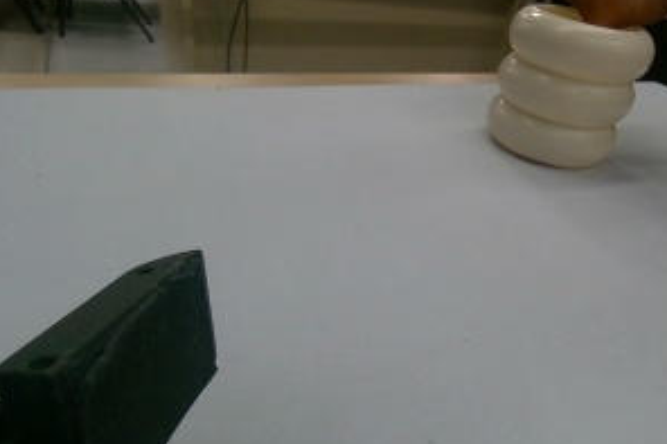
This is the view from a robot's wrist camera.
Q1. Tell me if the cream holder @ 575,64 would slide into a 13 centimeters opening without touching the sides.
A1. yes

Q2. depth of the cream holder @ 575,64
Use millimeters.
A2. 331

